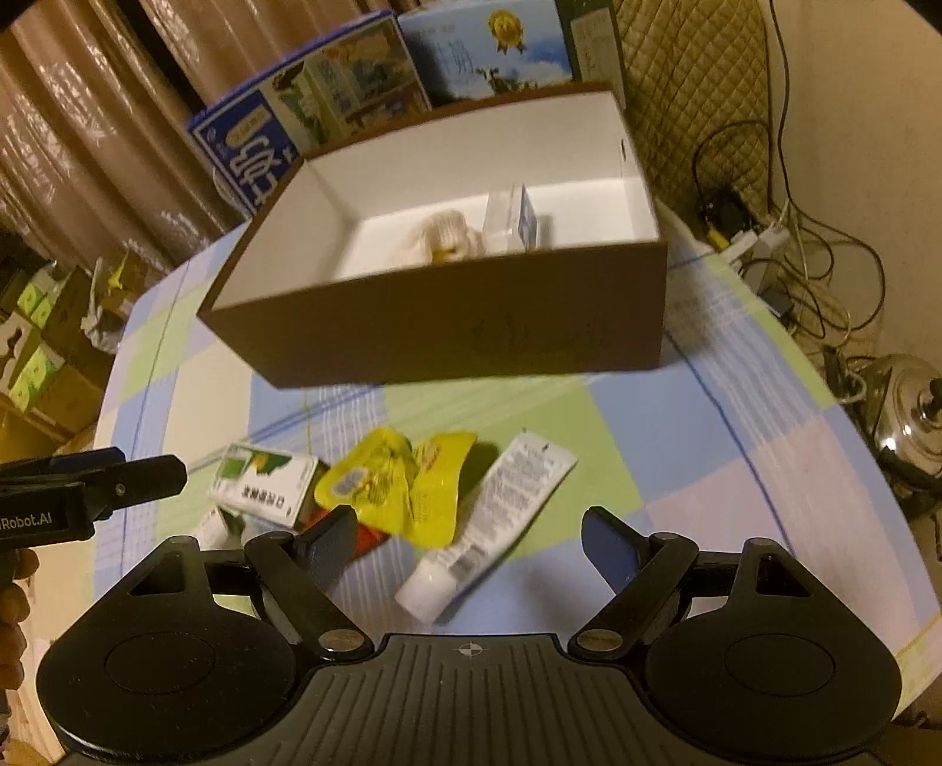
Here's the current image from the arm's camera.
Tell me how wide the white tube is. -> 38 mm.
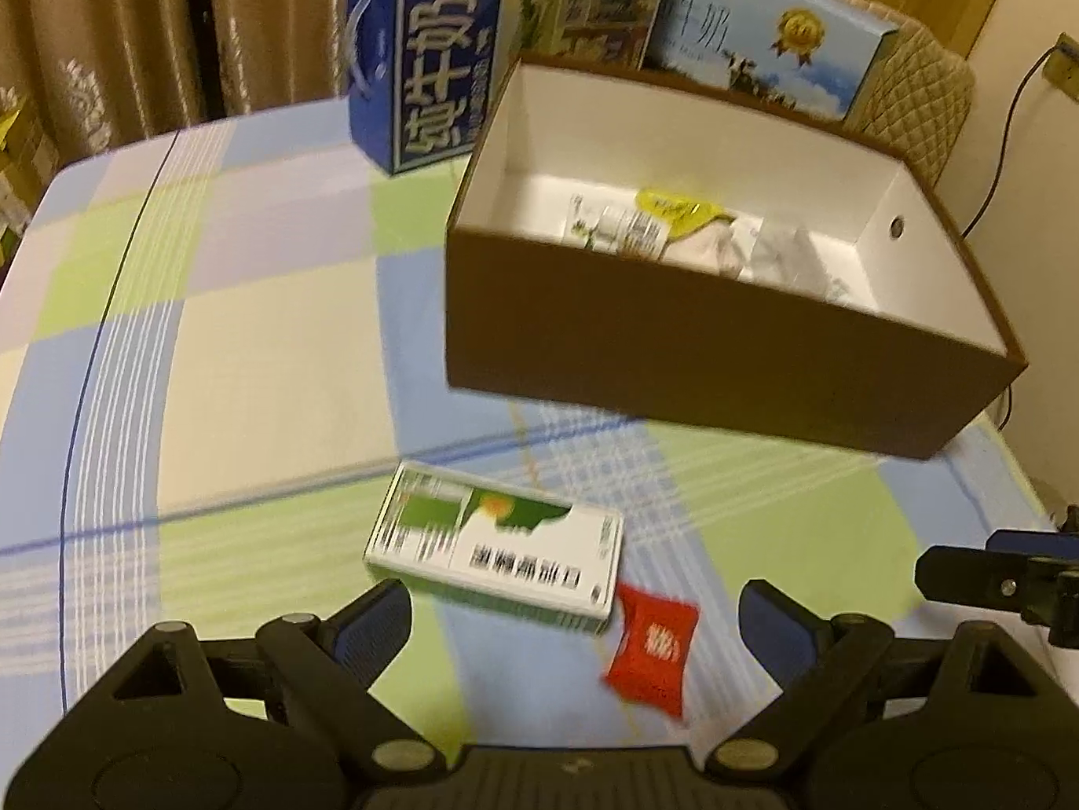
Tell me how wide the green-and-white carton is. -> 58 mm.
